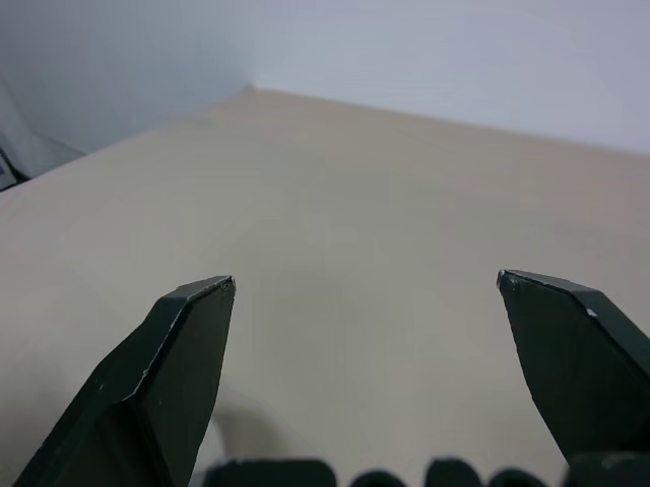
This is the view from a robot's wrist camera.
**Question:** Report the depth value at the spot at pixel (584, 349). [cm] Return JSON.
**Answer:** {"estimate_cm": 7.1}

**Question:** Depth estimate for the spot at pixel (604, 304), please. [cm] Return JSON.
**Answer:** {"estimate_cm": 7.3}

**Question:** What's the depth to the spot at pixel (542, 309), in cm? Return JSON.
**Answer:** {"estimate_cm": 8.4}

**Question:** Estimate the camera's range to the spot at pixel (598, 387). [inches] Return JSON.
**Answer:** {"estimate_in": 2.7}

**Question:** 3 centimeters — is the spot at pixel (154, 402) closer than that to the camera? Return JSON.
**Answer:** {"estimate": false}

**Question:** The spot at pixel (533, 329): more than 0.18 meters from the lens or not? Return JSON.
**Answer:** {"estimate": false}

